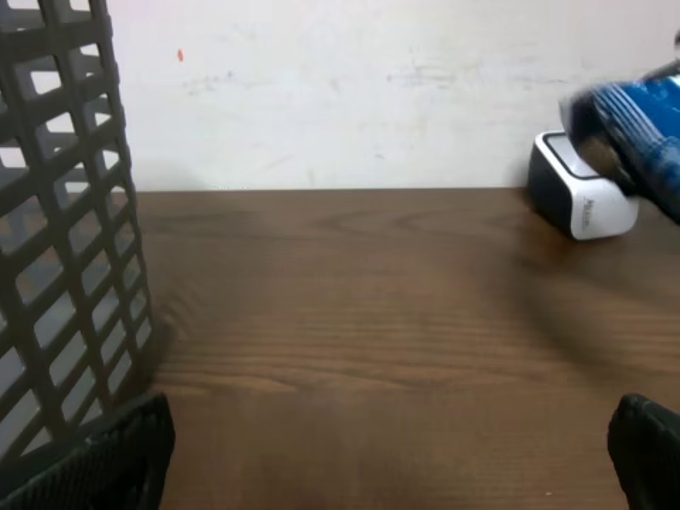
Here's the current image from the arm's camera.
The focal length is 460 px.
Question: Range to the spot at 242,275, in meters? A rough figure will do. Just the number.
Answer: 0.46

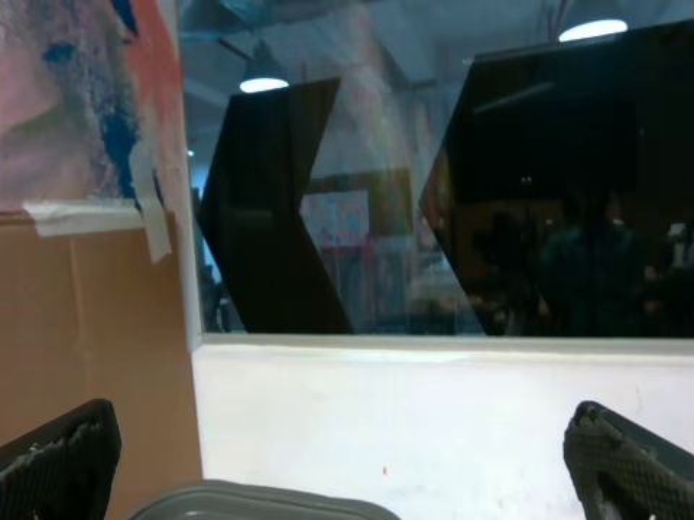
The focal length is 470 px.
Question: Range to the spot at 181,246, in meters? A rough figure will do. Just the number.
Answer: 0.83

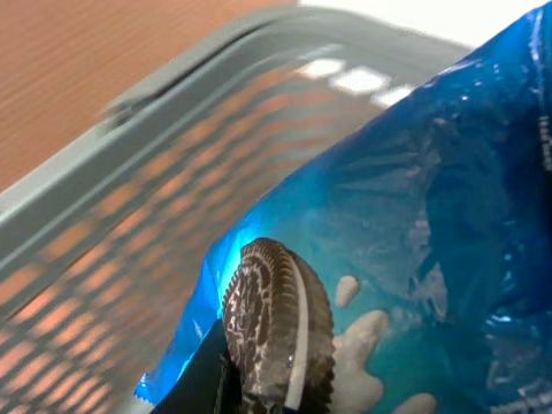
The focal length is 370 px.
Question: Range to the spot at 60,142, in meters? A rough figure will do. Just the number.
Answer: 0.34

